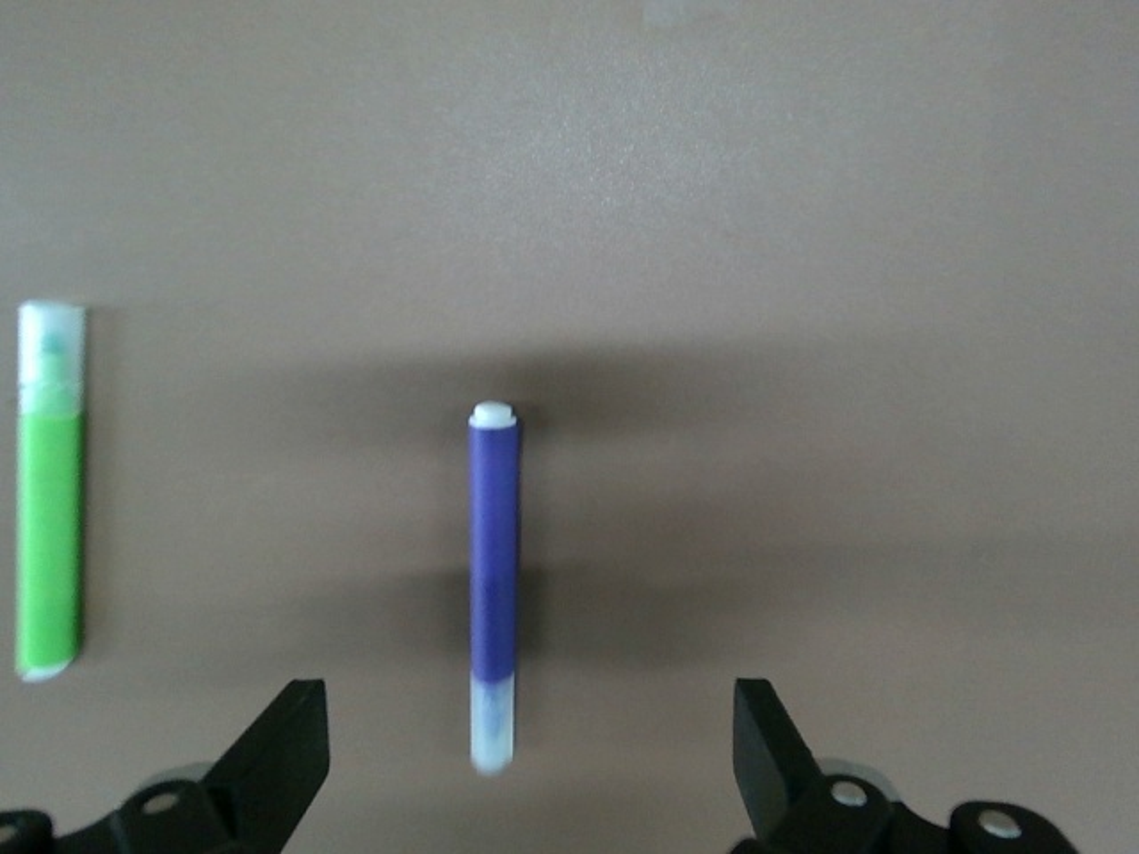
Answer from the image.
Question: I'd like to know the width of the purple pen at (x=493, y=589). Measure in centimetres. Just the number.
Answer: 1.6

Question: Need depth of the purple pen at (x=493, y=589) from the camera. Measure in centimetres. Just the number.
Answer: 23.1

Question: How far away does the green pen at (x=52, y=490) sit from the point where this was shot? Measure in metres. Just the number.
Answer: 0.227

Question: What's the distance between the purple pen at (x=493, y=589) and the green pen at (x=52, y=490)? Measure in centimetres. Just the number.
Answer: 15.1

